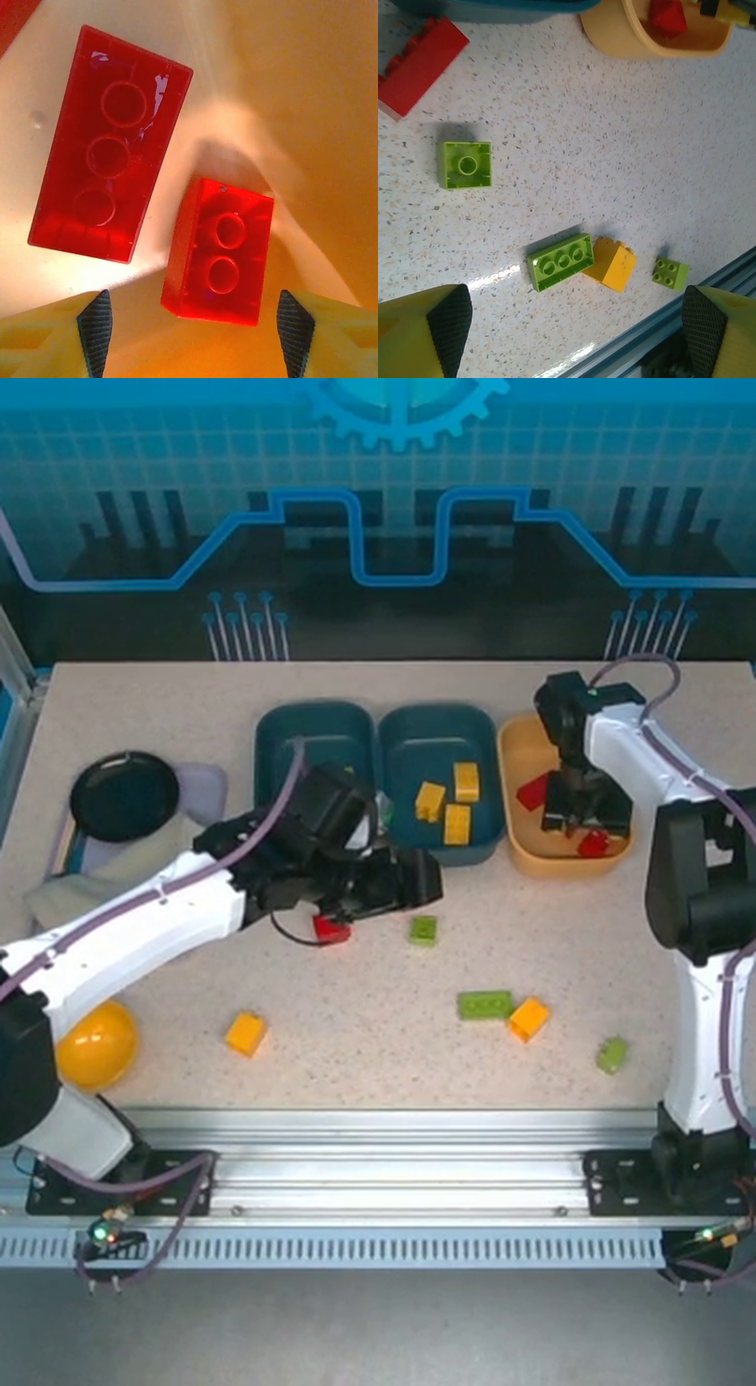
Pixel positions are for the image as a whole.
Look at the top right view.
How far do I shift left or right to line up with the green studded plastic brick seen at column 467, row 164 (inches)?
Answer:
Left by 3.0 inches
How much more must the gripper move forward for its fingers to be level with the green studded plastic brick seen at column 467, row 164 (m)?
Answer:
Around 0.125 meters
